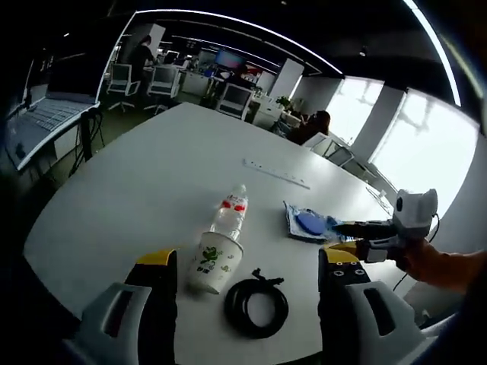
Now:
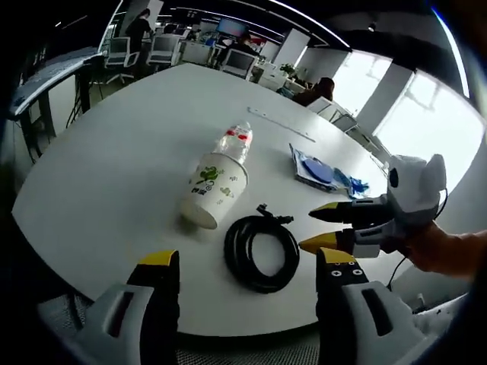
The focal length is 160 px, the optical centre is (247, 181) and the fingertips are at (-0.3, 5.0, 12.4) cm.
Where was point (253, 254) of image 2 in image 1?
[249, 310]
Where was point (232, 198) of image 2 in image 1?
[230, 271]
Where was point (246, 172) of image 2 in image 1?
[241, 248]
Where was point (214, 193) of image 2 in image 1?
[215, 272]
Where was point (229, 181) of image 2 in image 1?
[227, 259]
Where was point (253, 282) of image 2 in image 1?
[248, 331]
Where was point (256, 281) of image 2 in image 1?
[251, 331]
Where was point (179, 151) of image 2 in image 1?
[180, 219]
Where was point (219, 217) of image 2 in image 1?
[220, 287]
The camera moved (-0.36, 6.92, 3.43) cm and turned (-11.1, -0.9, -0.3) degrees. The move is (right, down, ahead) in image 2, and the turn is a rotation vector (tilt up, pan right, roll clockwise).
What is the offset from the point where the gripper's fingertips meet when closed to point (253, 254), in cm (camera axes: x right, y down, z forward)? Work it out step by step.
In image 1: (249, 310)
Lens distortion: too large to triangulate
Estimated depth: about 19.7 cm
Right of the camera: about 0.8 cm
Down from the camera: about 9.7 cm
From the fingertips = (right, down, depth) - fingertips = (0.8, 9.7, 19.7) - (-0.3, 5.0, 12.4) = (1.1, 4.7, 7.3) cm
Between the fingers? no
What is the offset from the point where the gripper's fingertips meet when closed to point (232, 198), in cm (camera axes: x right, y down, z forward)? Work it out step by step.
In image 1: (230, 271)
Lens distortion: too large to triangulate
Estimated depth: about 19.0 cm
Right of the camera = (x - centre x) * depth / focal length = (232 - 247) * 19.0 / 160 = -1.8 cm
Down from the camera = (y - centre y) * depth / focal length = (198 - 181) * 19.0 / 160 = 2.0 cm
From the fingertips = (right, down, depth) - fingertips = (-1.8, 2.0, 19.0) - (-0.3, 5.0, 12.4) = (-1.5, -3.0, 6.6) cm
Between the fingers? no
